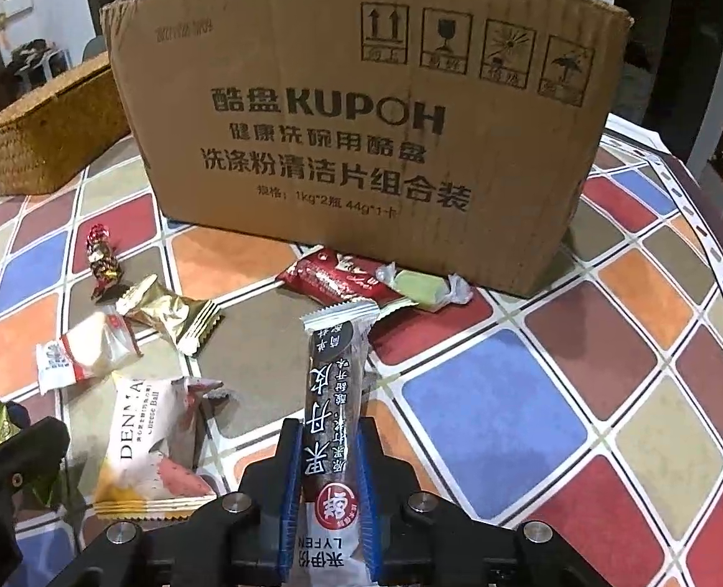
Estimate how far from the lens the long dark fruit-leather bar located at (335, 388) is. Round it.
12 centimetres.
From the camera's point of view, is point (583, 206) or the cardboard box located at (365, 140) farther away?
Point (583, 206).
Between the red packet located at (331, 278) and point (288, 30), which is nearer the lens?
Point (288, 30).
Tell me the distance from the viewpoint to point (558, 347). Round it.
17 centimetres.
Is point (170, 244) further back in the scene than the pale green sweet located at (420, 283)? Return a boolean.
True
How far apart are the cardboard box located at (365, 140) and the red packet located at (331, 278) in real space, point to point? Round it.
6 centimetres.
